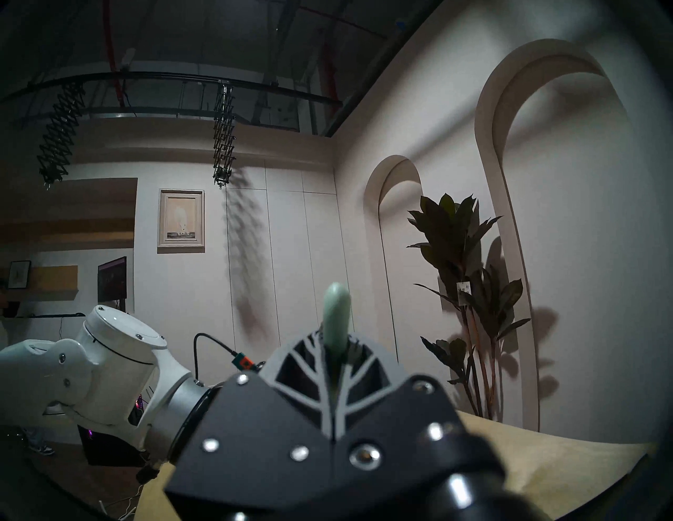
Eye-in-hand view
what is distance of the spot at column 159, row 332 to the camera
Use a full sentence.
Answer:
The camera is separated from the spot at column 159, row 332 by 1.92 meters.
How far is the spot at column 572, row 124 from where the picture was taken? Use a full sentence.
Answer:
In this image, the depth of the spot at column 572, row 124 is roughly 1.03 meters.
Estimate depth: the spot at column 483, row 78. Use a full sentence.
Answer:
Relative to the camera, the spot at column 483, row 78 sits at a depth of 1.29 meters.
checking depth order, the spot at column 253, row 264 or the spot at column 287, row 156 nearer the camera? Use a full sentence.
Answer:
Comparing how far the spot at column 253, row 264 and the spot at column 287, row 156 are from the camera, the nearer is the spot at column 253, row 264.
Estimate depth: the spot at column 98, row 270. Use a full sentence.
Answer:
The distance between the lens and the spot at column 98, row 270 is 2.09 meters.
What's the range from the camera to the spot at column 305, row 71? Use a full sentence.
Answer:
Relative to the camera, the spot at column 305, row 71 sits at a depth of 3.13 meters.
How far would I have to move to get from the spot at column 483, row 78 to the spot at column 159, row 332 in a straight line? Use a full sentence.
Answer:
The spot at column 159, row 332 lies at a distance from the spot at column 483, row 78 of about 2.89 meters.
